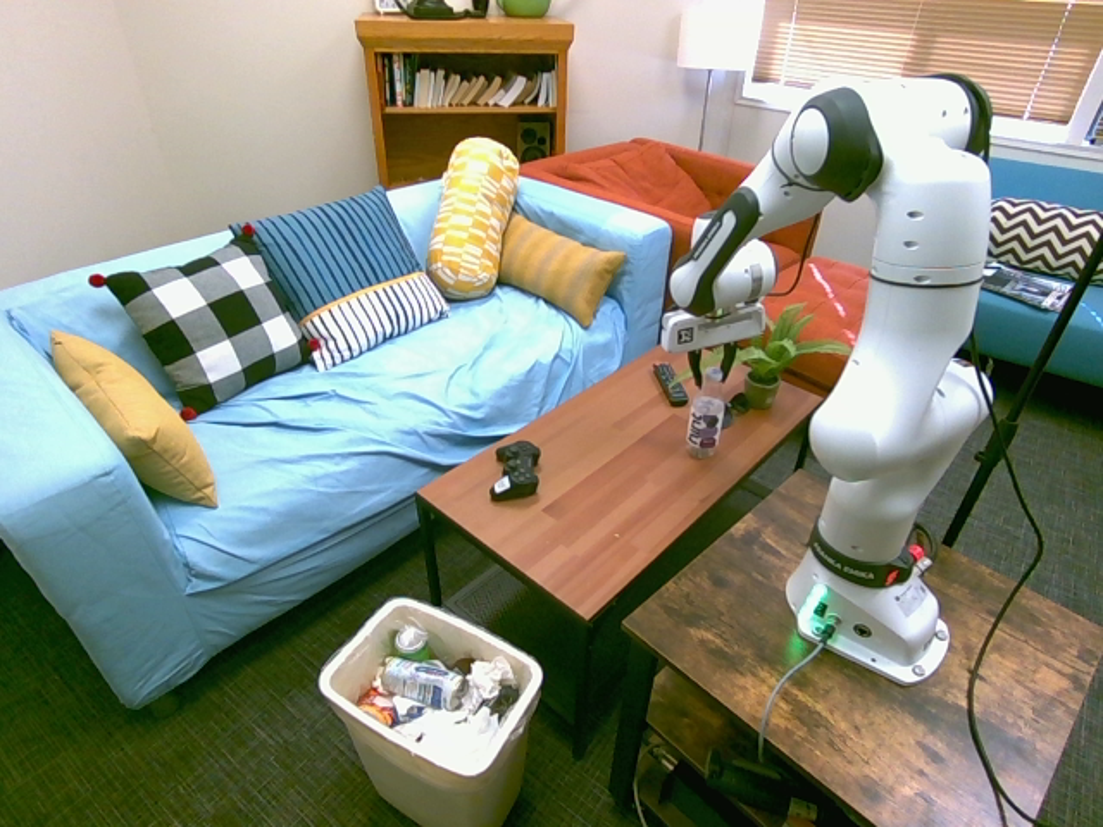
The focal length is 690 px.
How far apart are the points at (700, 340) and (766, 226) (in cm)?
35.8
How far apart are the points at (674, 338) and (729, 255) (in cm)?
28.4
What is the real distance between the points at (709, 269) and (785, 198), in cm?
15.8
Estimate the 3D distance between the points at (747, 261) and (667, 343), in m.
0.232
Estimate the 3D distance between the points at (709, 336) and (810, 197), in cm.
41.4
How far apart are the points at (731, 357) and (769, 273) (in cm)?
25.6
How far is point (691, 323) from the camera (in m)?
1.250
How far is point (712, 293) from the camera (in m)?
1.071
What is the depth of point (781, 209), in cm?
91.3
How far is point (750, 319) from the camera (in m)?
1.276
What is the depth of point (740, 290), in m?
1.091
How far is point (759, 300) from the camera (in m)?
1.240
